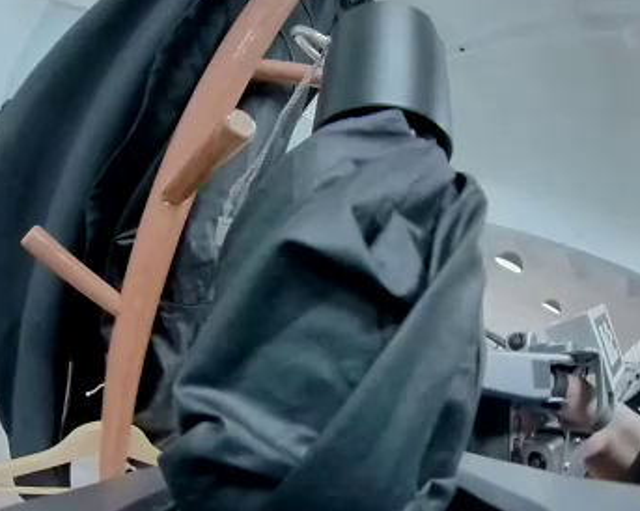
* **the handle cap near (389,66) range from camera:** 0.097 m
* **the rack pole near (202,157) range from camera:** 0.155 m
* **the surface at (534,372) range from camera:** 0.140 m
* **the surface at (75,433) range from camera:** 0.217 m
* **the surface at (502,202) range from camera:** 3.420 m
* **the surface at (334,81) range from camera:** 0.107 m
